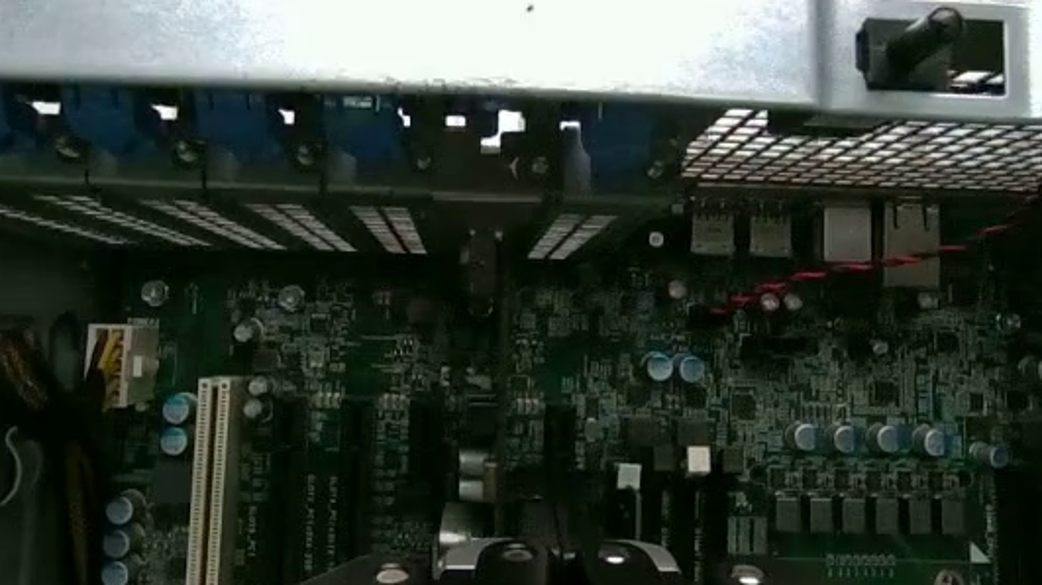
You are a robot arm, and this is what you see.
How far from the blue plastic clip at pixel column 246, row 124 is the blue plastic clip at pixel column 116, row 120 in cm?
2.1 centimeters
